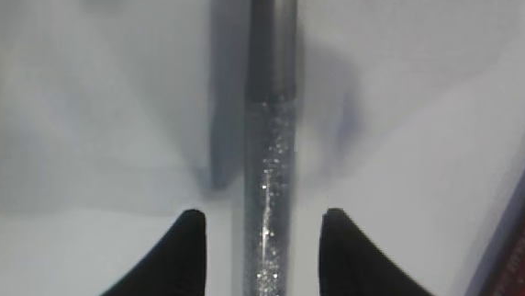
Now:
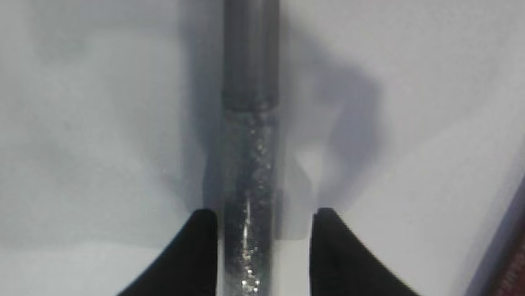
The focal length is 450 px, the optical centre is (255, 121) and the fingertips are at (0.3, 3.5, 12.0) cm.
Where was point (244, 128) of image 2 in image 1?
[264, 117]
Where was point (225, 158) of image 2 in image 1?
[247, 141]
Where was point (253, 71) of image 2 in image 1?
[273, 68]
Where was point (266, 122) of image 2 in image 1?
[284, 113]
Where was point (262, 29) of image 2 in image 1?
[282, 31]
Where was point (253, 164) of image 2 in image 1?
[271, 150]
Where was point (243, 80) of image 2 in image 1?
[264, 77]
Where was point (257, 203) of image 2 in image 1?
[274, 186]
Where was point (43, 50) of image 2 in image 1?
[87, 49]
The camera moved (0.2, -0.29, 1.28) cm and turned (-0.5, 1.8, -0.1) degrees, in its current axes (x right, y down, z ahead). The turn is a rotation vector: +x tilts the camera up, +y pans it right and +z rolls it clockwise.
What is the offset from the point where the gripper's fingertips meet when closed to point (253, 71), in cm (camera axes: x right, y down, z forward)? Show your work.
Same point in image 1: (273, 68)
Lens distortion: small
Corrected for the turn = (273, 68) rotated by (0.5, -1.8, 0.1) degrees = (259, 64)
Disparity in y = 64 − 71 = -7 px, too small to triangulate
Estimated depth ≈ 10.0 cm
Right of the camera = (x − centre x) × depth ÷ focal length = (253 − 255) × 10.0 ÷ 450 = 0.0 cm
Down from the camera = (y − centre y) × depth ÷ focal length = (71 − 121) × 10.0 ÷ 450 = -1.1 cm
Offset = (right, down, depth) − fingertips = (0.0, -1.1, 10.0) − (0.3, 3.5, 12.0) = (-0.3, -4.6, -2.0) cm
Would the fingertips close on that exact spot? no
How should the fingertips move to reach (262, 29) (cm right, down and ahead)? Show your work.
Same point in image 1: (282, 31)
Lens distortion: small
Corrected for the turn = (282, 31) rotated by (0.5, -1.8, 0.1) degrees = (268, 27)
Disparity in x = 268 − 262 = 6 px, too small to triangulate
Estimated depth ≈ 10.0 cm
Right of the camera = (x − centre x) × depth ÷ focal length = (262 − 255) × 10.0 ÷ 450 = 0.2 cm
Down from the camera = (y − centre y) × depth ÷ focal length = (29 − 121) × 10.0 ÷ 450 = -2.0 cm
Offset = (right, down, depth) − fingertips = (0.2, -2.0, 10.0) − (0.3, 3.5, 12.0) = (-0.1, -5.5, -2.0) cm
Would the fingertips close on that exact spot? no
